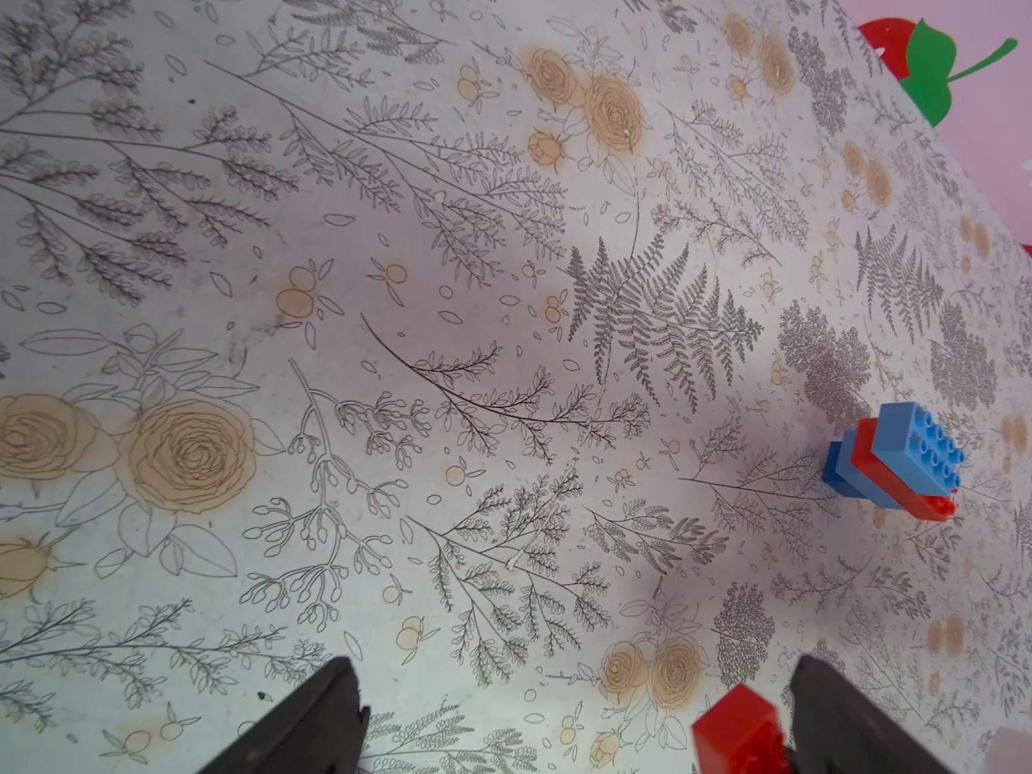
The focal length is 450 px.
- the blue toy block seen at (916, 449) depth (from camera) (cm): 26.5
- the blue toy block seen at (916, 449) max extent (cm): 6.9
